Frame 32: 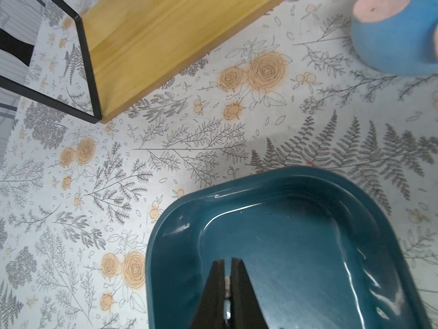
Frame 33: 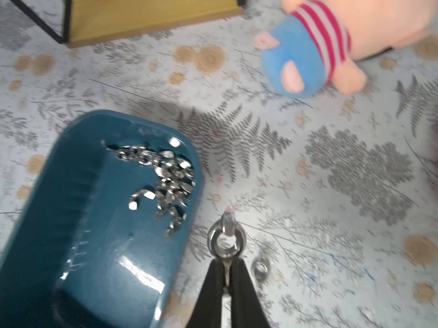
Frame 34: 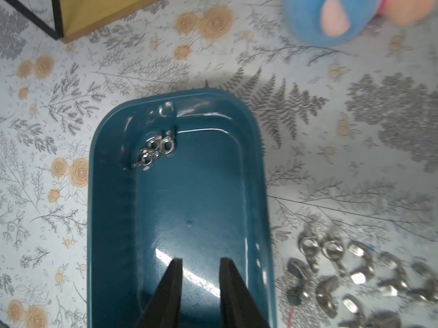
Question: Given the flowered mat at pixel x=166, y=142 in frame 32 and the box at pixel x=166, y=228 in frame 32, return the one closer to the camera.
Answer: The box is the nearer one.

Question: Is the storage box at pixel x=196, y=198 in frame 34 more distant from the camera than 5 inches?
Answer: yep

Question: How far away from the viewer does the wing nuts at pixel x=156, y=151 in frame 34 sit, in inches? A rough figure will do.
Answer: Its depth is about 9 inches.

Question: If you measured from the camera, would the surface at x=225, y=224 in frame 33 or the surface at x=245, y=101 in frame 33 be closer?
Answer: The surface at x=225, y=224 in frame 33.

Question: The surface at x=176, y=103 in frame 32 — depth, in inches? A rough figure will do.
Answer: About 10 inches.

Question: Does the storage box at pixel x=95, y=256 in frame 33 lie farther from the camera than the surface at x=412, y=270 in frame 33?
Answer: yep

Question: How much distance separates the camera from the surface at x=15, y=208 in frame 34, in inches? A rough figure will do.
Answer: It's roughly 10 inches from the lens.

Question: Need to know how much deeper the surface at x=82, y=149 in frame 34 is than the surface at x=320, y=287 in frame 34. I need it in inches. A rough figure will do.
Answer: Around 2 inches, I think.

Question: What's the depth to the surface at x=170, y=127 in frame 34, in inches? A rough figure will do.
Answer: The depth is 9 inches.

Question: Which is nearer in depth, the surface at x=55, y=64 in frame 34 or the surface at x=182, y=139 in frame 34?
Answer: Pretty sure it's the surface at x=182, y=139 in frame 34.

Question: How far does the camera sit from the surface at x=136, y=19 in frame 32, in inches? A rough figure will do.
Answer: About 11 inches from the camera.

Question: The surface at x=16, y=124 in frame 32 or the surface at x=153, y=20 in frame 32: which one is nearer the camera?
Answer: the surface at x=153, y=20 in frame 32

